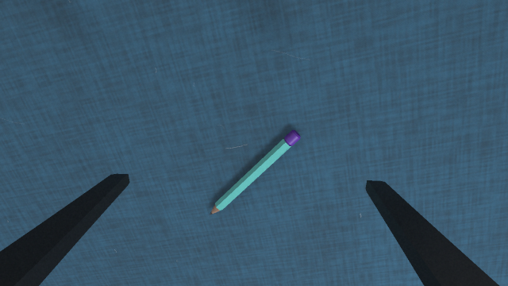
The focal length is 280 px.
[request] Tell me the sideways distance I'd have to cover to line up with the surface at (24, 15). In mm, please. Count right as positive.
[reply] -142
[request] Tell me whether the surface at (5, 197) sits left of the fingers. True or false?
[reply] True
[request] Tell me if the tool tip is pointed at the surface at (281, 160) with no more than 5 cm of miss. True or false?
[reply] True
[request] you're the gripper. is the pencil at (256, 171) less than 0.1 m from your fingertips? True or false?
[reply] True
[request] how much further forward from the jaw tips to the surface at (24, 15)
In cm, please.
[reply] 8.1
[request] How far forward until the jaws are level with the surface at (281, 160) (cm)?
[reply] 7.8
